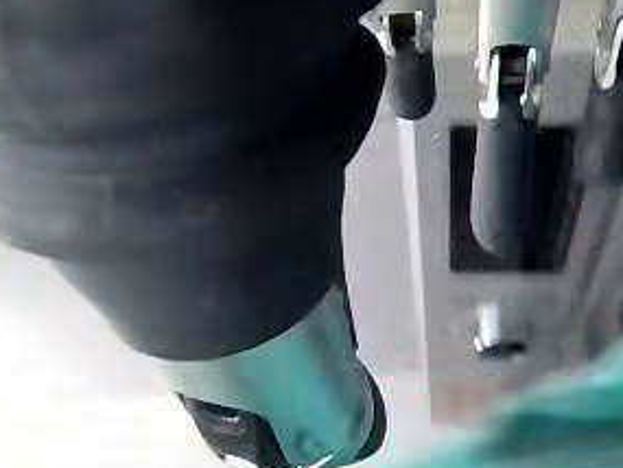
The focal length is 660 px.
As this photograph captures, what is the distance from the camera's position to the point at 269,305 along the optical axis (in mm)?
73

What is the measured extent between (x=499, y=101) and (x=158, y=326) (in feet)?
0.366

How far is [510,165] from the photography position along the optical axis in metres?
0.166

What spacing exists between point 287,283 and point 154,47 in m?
0.030

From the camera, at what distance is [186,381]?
0.260 ft

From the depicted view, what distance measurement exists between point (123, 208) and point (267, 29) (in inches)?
0.82

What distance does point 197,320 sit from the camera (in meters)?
0.070

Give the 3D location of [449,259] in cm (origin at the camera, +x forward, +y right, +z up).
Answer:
(41.9, 8.9, -1.6)

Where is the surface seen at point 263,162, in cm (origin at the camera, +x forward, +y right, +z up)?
(6.1, -0.4, 0.7)

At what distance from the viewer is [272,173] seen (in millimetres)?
62

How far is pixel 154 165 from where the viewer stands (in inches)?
2.31

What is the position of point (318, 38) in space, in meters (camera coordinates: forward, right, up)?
(0.054, 0.001, 0.016)

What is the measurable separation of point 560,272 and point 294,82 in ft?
1.314

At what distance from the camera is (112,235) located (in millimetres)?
61

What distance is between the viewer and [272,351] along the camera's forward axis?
80 millimetres

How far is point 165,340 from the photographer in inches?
2.74

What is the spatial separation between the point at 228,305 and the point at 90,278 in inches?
0.54
